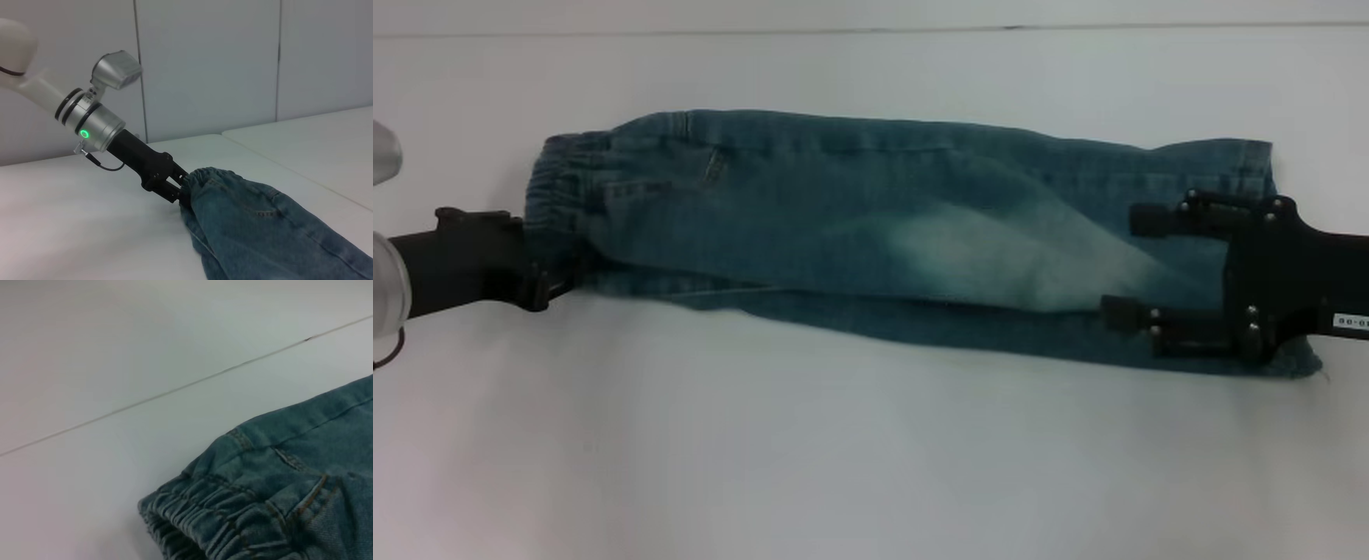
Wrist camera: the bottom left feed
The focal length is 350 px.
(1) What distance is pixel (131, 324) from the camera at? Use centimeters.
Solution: 53.6 cm.
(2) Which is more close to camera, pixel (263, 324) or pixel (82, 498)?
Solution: Pixel (82, 498).
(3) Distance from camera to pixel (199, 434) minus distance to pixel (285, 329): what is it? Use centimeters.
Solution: -18.0 cm.
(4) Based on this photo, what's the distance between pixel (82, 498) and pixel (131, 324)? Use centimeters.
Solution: 33.5 cm.
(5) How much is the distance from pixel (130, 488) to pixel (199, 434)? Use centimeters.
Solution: 8.6 cm.
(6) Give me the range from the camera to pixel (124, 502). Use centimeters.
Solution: 26.7 cm.
